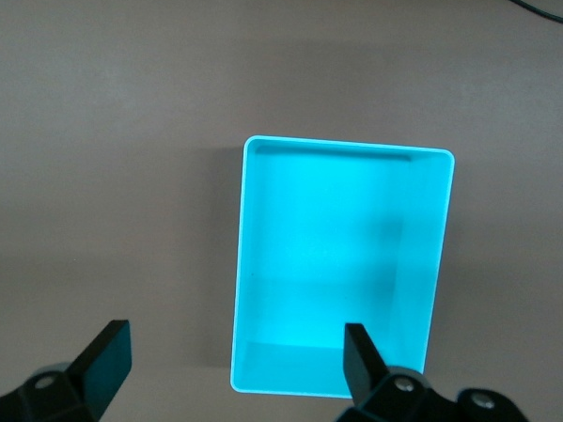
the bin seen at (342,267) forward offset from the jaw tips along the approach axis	36 cm
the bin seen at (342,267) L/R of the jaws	Right
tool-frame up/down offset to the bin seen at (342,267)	9 cm down
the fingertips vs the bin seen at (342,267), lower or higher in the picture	Lower
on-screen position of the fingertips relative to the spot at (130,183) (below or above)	Below
